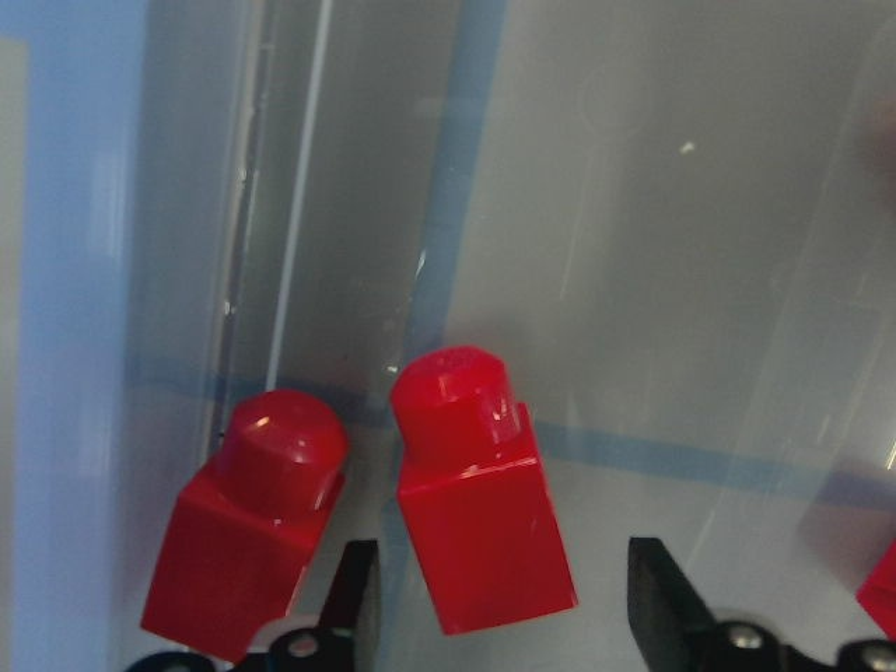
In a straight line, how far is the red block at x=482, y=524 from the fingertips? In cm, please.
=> 2.9
